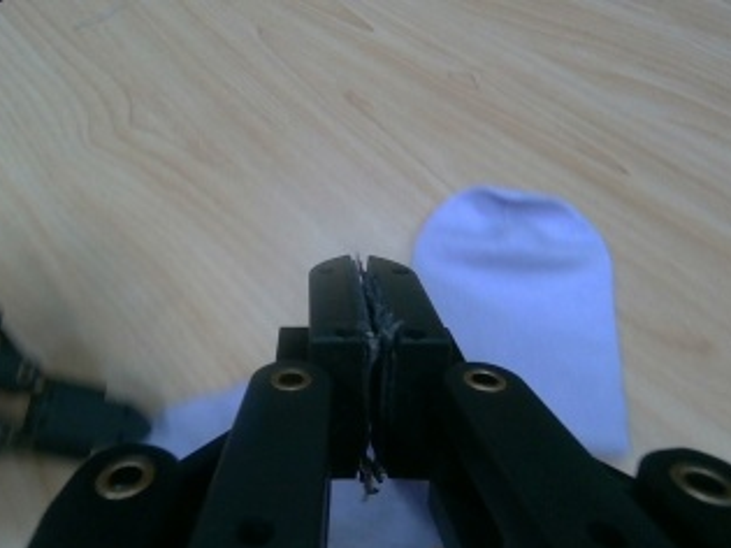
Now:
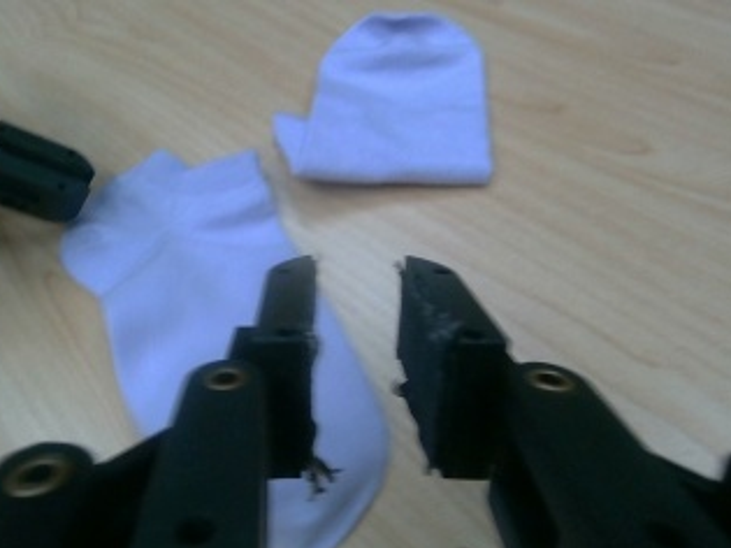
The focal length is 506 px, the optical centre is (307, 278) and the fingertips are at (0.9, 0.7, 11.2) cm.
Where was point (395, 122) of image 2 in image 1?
[511, 334]
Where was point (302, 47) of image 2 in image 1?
[391, 205]
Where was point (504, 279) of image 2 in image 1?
out of view
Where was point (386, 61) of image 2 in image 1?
[495, 247]
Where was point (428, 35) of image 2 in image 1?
[546, 221]
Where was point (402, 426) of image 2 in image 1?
out of view
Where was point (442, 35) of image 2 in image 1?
[563, 223]
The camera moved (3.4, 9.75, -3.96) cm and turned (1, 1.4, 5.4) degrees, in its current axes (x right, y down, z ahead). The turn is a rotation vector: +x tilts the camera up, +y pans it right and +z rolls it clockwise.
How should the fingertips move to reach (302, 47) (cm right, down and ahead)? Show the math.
In image 1: (391, 205)
Lens distortion: small
Corrected for the turn = (391, 205) rotated by (-1, -1.4, -5.4) degrees = (371, 207)
Shift in y = 207 - 47 = 160 px
Pixels from centre = 207 - 278 = -71 px
Depth = (focal length * move down - pixels from centre * move ahead) / shift = (506 * 9.75 - (-71) * (-3.96)) / 160 = (4933.5 - 281.16) / 160 = 4652.34 / 160 = 29.1 cm
Right of the camera = (x - centre x) * depth / focal length = (302 - 307) * 29.1 / 506 = -0.3 cm
Down from the camera = (y - centre y) * depth / focal length = (47 - 278) * 29.1 / 506 = -13.3 cm
Offset = (right, down, depth) - fingertips = (-0.3, -13.3, 29.1) - (0.9, 0.7, 11.2) = (-1.2, -14.0, 17.9) cm
Between the fingers? no
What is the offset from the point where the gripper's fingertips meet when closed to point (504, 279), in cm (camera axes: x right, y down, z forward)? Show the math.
In image 1: out of view, so can't triangulate
Estimated depth: about 19.7 cm
Right of the camera = (x - centre x) * depth / focal length = (504 - 307) * 19.7 / 506 = 7.7 cm
Down from the camera = (y - centre y) * depth / focal length = (279 - 278) * 19.7 / 506 = 0.0 cm
Offset = (right, down, depth) - fingertips = (7.7, 0.0, 19.7) - (0.9, 0.7, 11.2) = (6.8, -0.7, 8.5) cm
Between the fingers? no
